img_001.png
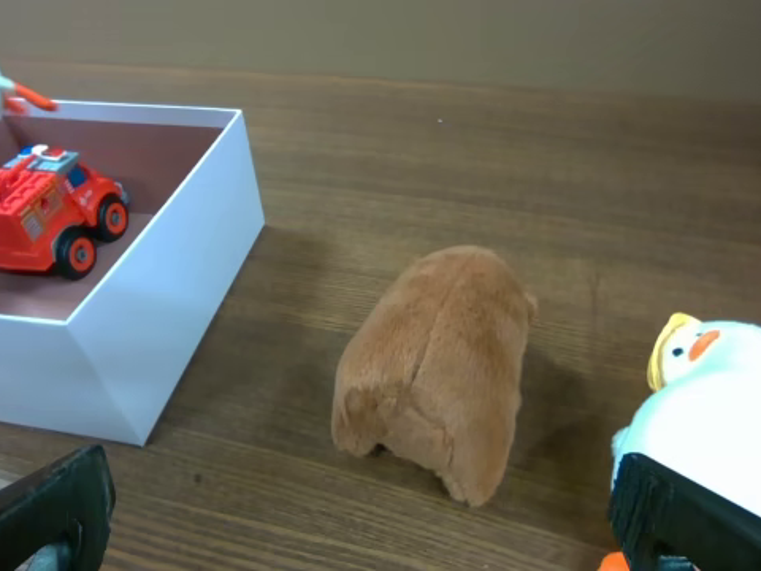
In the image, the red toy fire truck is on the left.
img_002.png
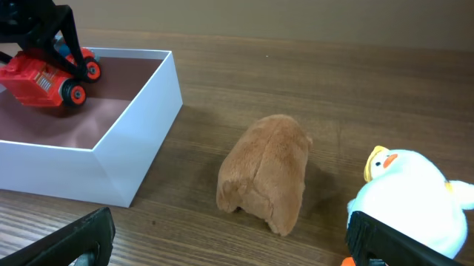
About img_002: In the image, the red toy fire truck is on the left.
